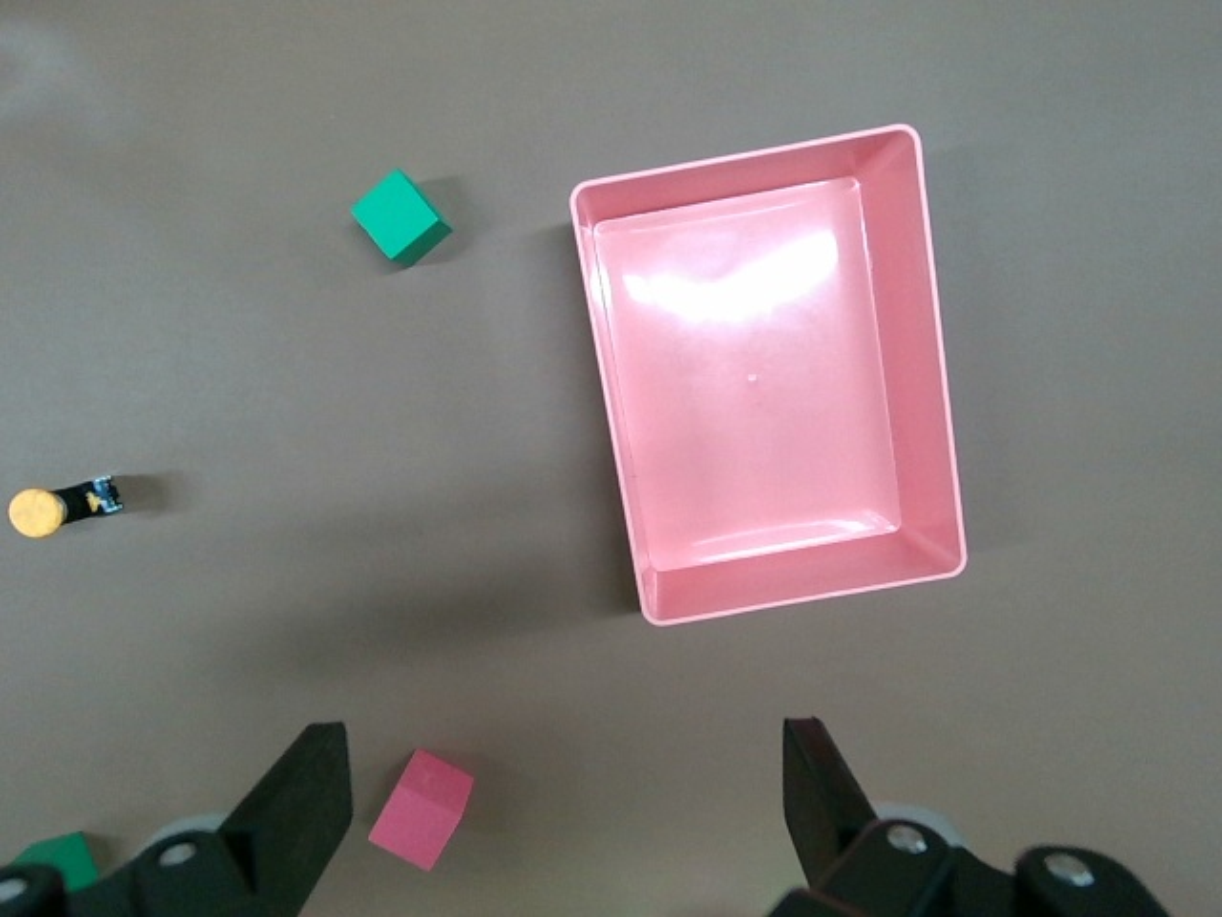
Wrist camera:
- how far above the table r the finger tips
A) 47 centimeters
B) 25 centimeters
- A
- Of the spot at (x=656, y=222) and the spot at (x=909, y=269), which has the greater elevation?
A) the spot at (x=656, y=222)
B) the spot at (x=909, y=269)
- B
